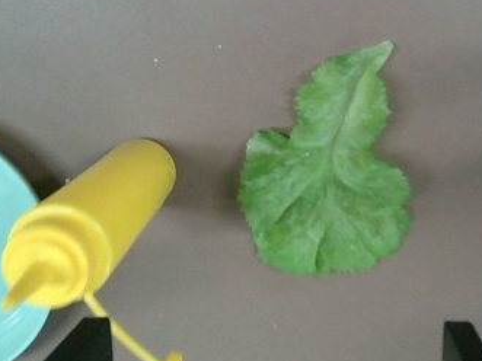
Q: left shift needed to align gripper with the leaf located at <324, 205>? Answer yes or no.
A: no
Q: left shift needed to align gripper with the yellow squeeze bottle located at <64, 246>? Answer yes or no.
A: yes
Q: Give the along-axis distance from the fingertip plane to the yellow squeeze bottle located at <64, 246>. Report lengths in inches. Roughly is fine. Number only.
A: 3
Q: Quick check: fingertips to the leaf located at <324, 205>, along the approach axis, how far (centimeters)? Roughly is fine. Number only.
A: 22
